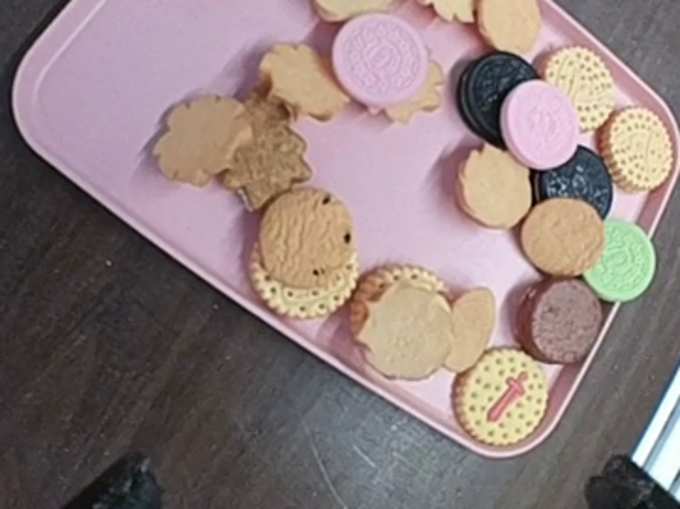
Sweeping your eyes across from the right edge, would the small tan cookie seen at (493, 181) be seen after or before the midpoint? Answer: before
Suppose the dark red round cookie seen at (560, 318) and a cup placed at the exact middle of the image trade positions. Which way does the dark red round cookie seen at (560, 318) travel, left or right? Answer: left
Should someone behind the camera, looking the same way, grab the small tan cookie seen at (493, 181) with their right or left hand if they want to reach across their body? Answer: left
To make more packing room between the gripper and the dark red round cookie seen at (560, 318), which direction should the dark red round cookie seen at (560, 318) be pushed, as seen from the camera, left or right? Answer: right
